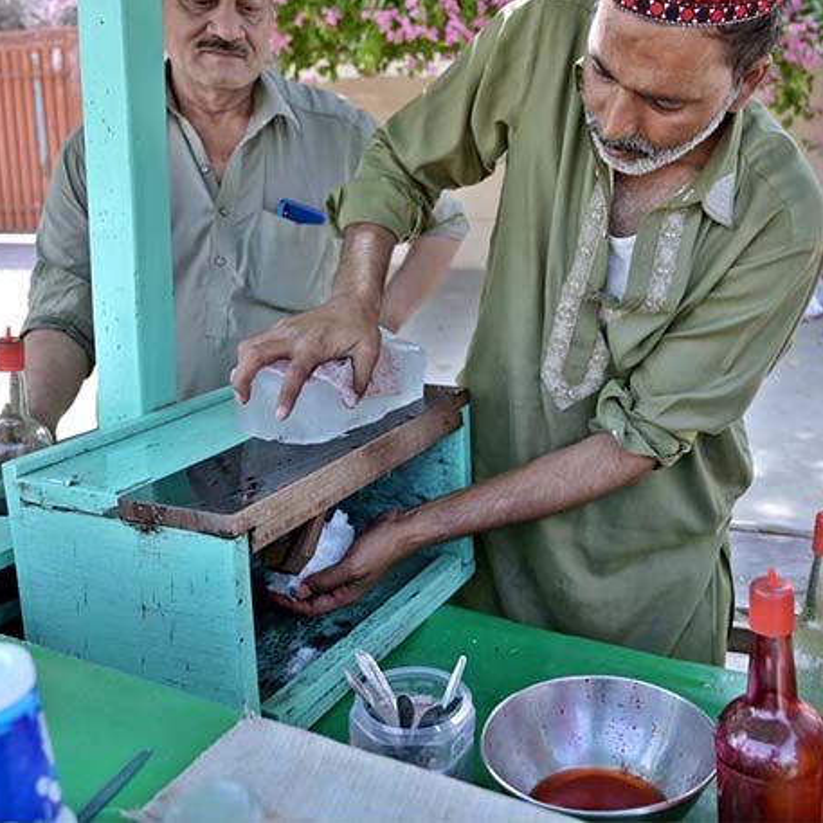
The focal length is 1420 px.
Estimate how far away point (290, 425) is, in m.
1.607
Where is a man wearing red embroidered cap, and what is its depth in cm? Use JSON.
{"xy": [598, 274], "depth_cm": 184.5}
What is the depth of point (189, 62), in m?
2.373
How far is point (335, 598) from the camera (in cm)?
161.0
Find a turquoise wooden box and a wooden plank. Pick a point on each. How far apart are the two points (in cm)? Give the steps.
Turquoise wooden box: at (200, 546), depth ≈ 136.1 cm
Wooden plank: at (292, 476), depth ≈ 145.9 cm
Gap across the image ≈ 9.4 cm
Depth gap = 145.9 - 136.1 = 9.8 cm
Distance = sqrt(gap across the image^2 + depth gap^2) = sqrt(9.4^2 + 9.8^2) = 13.6 cm
